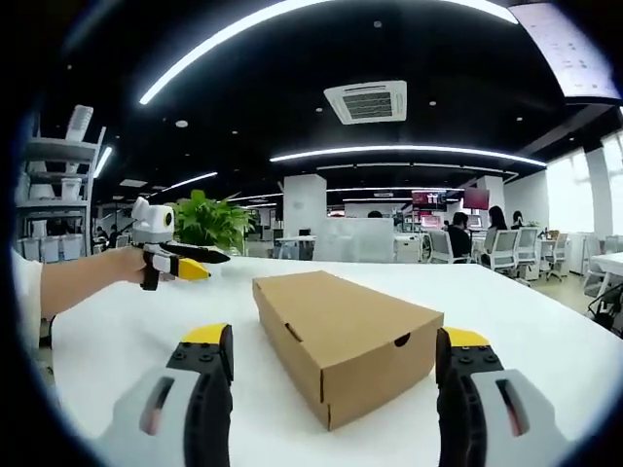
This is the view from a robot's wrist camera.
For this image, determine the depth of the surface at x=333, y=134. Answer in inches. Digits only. 125.0
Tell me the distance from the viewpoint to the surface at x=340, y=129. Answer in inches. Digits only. 118.9
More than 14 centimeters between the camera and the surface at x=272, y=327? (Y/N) Y
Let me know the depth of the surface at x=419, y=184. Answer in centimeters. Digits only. 509.1
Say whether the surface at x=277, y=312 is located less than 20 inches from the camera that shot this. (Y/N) Y
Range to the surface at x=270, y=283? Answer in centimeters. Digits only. 34.4
